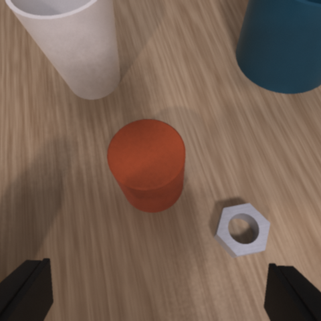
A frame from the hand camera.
From the viewpoint of this photo, the cylinder at pixel [148, 164] is 0.17 m away.
The camera is separated from the mug at pixel [297, 41] by 0.20 m.
Taking depth into account, point [205, 3] and the cylinder at pixel [148, 164] are 0.23 m apart.
